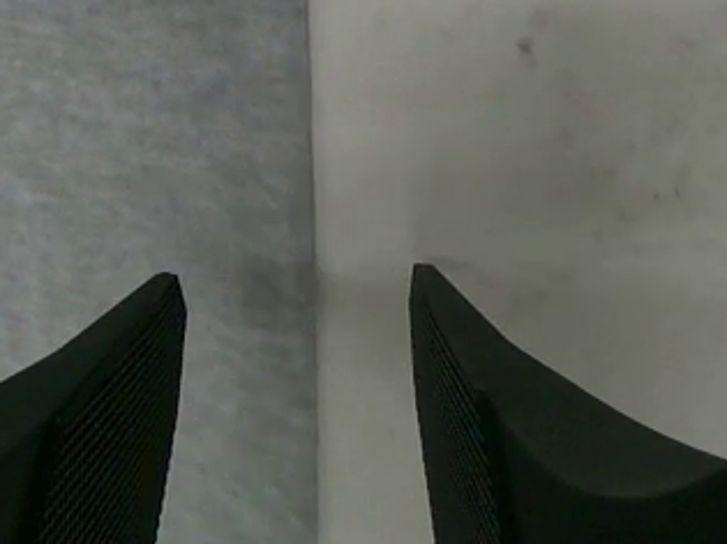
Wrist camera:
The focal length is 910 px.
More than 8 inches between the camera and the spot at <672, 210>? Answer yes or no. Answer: No
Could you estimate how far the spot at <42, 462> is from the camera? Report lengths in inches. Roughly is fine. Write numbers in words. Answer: Three inches
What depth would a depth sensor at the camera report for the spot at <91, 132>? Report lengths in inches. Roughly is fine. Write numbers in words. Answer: Seven inches
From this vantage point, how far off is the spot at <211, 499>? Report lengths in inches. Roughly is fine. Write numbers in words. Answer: Eight inches
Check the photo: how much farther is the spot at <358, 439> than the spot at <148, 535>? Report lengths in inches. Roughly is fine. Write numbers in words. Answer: Two inches
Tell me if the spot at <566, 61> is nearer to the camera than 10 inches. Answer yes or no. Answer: Yes
